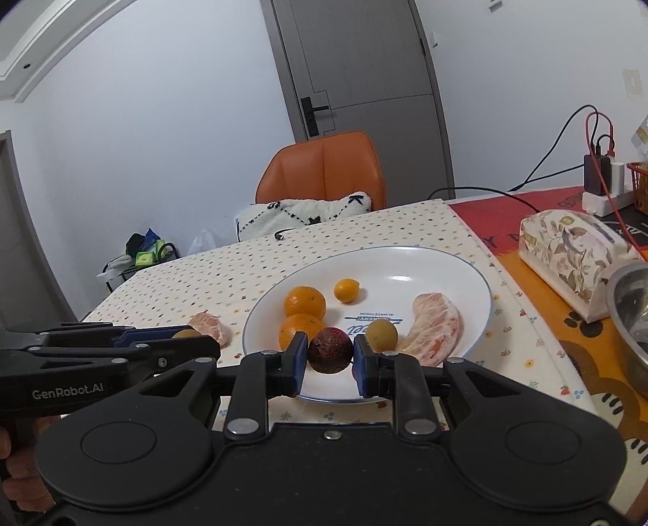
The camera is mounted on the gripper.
**Suppose a sound pulse were emitted from the camera. Which would it hit later, the kumquat at 346,290 or the dark red strawberry at 330,350?
[A] the dark red strawberry
[B] the kumquat**
[B] the kumquat

**If this photo were rotated 90 degrees clockwise, would the peeled pomelo segment at 435,326 end up below or above the dark red strawberry at 330,350?
[A] above
[B] below**
[B] below

**Would pulling the peeled pomelo segment at 435,326 to the right bring it closer to the centre of the photo?
[A] no
[B] yes**
[A] no

**Suppose the kumquat at 346,290 and the dark red strawberry at 330,350 were aligned directly in front of the lens, one behind the other. Which would hide the other, the dark red strawberry at 330,350 or the kumquat at 346,290?
[A] the dark red strawberry
[B] the kumquat**
[A] the dark red strawberry

